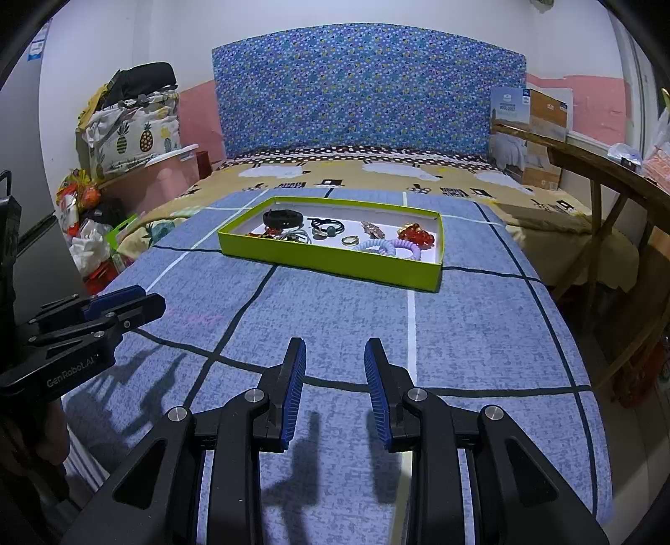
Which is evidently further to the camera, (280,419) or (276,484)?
(276,484)

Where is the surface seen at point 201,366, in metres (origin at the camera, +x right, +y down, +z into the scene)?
(-0.106, 0.068, 0.181)

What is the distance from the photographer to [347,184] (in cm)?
81.4

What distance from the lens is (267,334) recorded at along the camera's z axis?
21.4 cm

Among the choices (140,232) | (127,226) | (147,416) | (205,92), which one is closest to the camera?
(147,416)

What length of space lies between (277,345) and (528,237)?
26.99 inches

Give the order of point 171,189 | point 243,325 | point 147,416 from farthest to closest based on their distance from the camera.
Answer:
point 171,189, point 243,325, point 147,416

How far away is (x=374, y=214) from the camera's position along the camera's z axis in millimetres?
381

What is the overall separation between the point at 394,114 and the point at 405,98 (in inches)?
4.83

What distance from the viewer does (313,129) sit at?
52.35 inches

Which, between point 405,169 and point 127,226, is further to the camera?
point 405,169

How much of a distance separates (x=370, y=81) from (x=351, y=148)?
0.430 m

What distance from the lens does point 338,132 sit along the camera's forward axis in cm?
132.8

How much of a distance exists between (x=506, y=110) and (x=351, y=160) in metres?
0.921

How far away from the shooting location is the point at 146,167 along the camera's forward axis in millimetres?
841

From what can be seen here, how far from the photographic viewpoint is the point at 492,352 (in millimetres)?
183

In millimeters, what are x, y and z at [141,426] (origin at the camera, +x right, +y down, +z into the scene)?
(-144, 109, 130)

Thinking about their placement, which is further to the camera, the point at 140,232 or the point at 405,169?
the point at 405,169

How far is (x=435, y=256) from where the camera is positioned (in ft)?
0.999

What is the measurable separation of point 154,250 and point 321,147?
1.299 meters

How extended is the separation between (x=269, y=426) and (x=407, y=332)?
0.165 meters

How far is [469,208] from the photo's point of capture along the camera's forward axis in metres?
0.440

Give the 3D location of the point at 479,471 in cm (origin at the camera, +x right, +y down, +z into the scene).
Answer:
(4.3, 5.5, 5.0)
